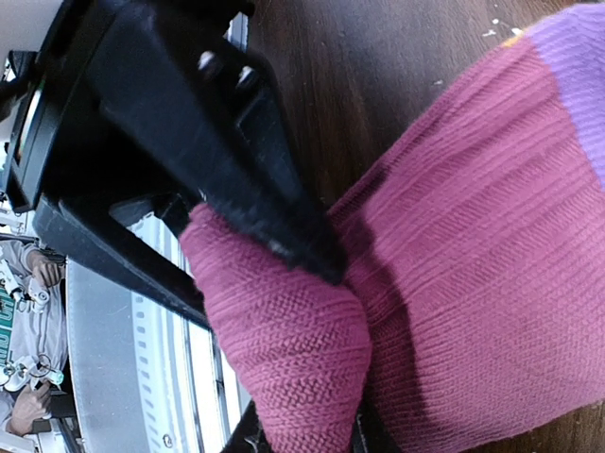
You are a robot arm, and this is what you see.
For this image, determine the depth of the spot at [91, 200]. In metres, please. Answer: 0.084 m.
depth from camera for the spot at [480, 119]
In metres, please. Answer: 0.067 m.
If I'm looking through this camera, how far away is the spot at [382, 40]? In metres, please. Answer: 0.103 m.
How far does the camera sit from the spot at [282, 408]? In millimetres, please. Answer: 62 mm.
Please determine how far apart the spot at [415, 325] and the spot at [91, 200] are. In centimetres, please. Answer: 10.1 cm.
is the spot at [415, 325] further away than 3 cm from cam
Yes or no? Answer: Yes.
